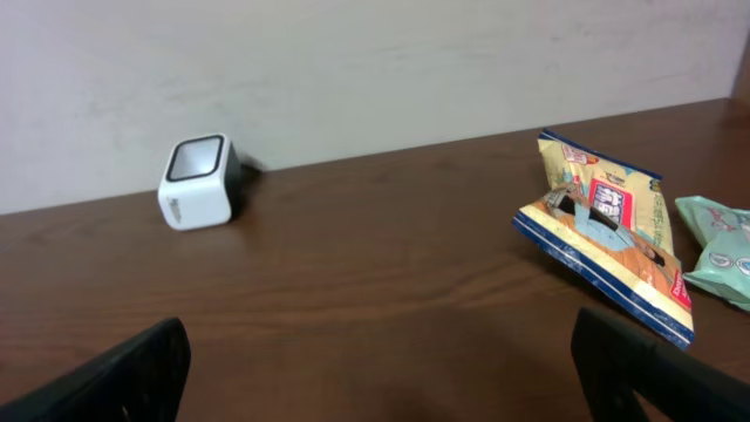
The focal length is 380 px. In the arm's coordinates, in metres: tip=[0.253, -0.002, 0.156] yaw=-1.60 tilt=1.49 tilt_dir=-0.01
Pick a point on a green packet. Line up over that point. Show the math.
Green packet: at (717, 223)
Going straight down, the gripper lands: below the image
Error right in the image: about 0.255 m
Error up in the image: about 0.194 m
Image right, in the arm's axes = (cos(yaw), sin(yaw)) = (cos(-1.60), sin(-1.60)) = (-0.029, -1.000)
Image up, in the arm's axes = (-sin(yaw), cos(yaw)) = (1.000, -0.029)
Move = error right * image right + error up * image up = 0.255 * (-0.029, -1.000) + 0.194 * (1.000, -0.029) = (0.187, -0.261) m
New position = tip + move = (0.253, -0.002) + (0.187, -0.261) = (0.440, -0.263) m
Distance to move = sqrt(0.187^2 + (-0.261)^2) = 0.321 m
Lined up before the move (within 0.02 m)? 0.321 >= 0.02, so no
